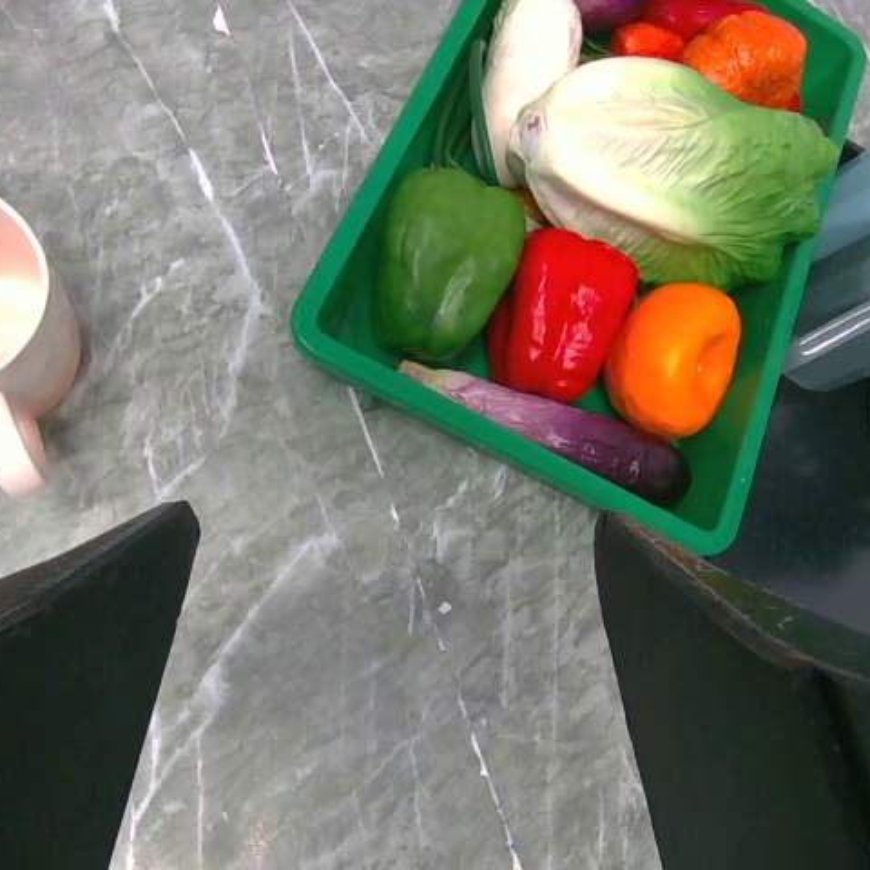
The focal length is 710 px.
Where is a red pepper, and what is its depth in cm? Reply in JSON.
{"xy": [553, 327], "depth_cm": 35.8}
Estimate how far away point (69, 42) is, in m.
0.383
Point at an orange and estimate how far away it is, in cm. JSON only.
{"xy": [669, 367], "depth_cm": 36.3}
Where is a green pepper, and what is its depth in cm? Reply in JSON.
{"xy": [452, 236], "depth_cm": 34.0}
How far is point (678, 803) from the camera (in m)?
0.100
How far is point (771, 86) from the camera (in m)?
0.418
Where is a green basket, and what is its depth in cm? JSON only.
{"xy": [332, 312], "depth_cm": 35.2}
